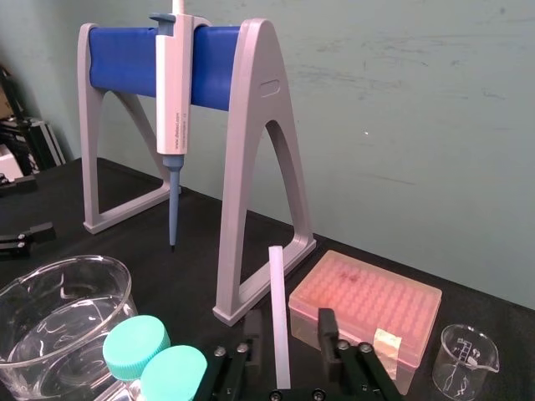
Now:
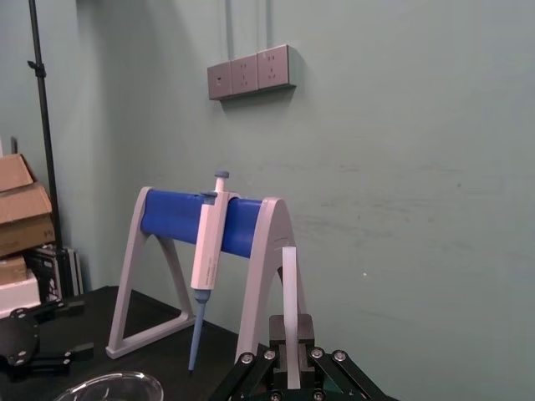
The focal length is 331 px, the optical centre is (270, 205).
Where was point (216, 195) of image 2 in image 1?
[173, 19]
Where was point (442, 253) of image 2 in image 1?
[462, 106]
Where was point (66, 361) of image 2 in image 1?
[21, 244]
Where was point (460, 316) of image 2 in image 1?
[468, 176]
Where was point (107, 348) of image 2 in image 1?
[85, 224]
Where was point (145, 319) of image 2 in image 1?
[124, 191]
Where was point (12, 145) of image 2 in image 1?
out of view
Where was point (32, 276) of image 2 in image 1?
[7, 152]
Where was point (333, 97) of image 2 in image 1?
out of view
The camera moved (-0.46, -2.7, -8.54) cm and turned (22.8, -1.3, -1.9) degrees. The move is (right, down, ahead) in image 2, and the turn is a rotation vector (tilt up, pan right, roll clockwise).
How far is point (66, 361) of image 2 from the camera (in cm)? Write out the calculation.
Same point in image 1: (21, 244)
Lens distortion: small
Corrected for the turn = (21, 244) rotated by (-22.8, 1.3, 1.9) degrees = (-3, 380)
Shift in x = -3 - 66 = -69 px
Pixels from centre = -3 - 270 = -273 px
Depth = (focal length × move right - pixels from centre × move ahead) / shift = (331 × (-0.46) - (-273) × (-8.54)) / (-69) = (-152.26 - 2331.42) / (-69) = -2483.68 / (-69) = 36.0 cm
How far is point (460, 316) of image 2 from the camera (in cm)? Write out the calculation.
Same point in image 1: (468, 176)
Lens distortion: small
Corrected for the turn = (468, 176) rotated by (-22.8, 1.3, 1.9) degrees = (487, 319)
Shift in x = 487 - 460 = 27 px
Pixels from centre = 487 - 270 = 217 px
Depth = (focal length × move right - pixels from centre × move ahead) / shift = (331 × (-0.46) - 217 × (-8.54)) / 27 = (-152.26 - (-1853.18)) / 27 = 1700.92 / 27 = 63.0 cm
